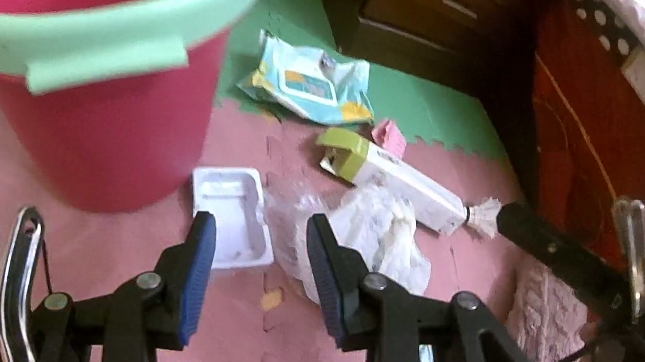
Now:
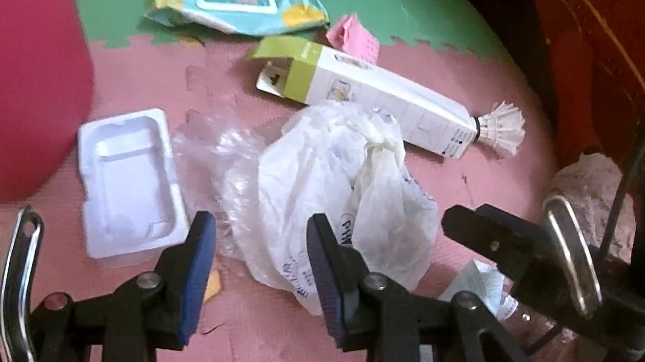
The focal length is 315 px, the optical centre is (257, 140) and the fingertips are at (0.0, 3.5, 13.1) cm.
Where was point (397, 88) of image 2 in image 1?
[415, 181]
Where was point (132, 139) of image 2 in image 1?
[229, 186]
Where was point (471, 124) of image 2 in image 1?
[463, 212]
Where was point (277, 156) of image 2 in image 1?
[338, 218]
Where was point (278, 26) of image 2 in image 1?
[338, 119]
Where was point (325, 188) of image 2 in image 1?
[366, 243]
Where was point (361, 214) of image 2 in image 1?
[385, 262]
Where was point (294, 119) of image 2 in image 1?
[349, 194]
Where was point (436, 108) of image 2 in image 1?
[439, 198]
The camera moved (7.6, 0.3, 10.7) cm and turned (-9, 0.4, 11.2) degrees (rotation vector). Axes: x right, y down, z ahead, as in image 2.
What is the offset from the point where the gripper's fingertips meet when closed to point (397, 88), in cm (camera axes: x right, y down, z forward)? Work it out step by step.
Match in image 1: (415, 181)
Lens distortion: too large to triangulate
Depth ≈ 26.1 cm
Right of the camera ≈ 12.6 cm
Down from the camera ≈ -4.6 cm
From the fingertips = (right, down, depth) − fingertips = (12.6, -4.6, 26.1) − (0.0, 3.5, 13.1) = (12.6, -8.1, 13.0) cm
Between the fingers? no
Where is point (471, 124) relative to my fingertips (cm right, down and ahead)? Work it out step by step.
Match in image 1: (463, 212)
Lens distortion: too large to triangulate
Depth ≈ 24.9 cm
Right of the camera ≈ 20.4 cm
Down from the camera ≈ -1.5 cm
From the fingertips = (right, down, depth) − fingertips = (20.4, -1.5, 24.9) − (0.0, 3.5, 13.1) = (20.4, -5.0, 11.8) cm
Between the fingers? no
